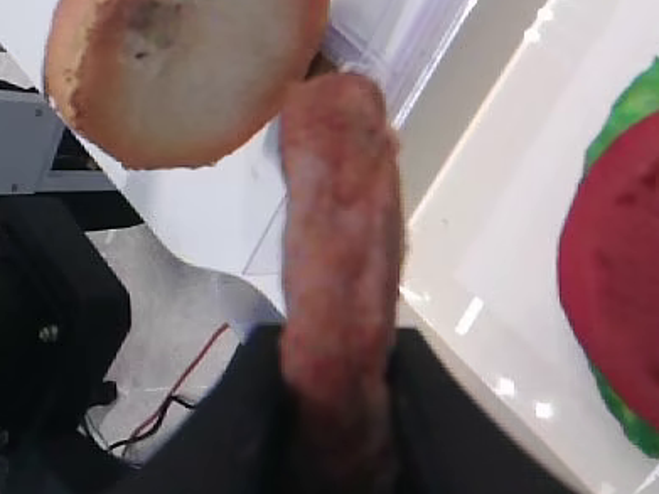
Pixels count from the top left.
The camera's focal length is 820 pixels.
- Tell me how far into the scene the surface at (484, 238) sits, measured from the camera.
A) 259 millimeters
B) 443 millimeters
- A) 259 millimeters
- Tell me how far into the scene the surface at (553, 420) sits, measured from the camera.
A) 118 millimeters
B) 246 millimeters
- B) 246 millimeters
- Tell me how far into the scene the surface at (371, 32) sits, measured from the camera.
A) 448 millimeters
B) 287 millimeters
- B) 287 millimeters
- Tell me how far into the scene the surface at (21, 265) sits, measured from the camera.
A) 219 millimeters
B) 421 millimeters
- B) 421 millimeters
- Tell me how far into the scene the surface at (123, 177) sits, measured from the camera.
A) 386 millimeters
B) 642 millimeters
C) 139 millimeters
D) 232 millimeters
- A) 386 millimeters
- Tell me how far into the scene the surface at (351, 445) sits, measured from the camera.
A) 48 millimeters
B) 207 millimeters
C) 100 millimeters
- C) 100 millimeters
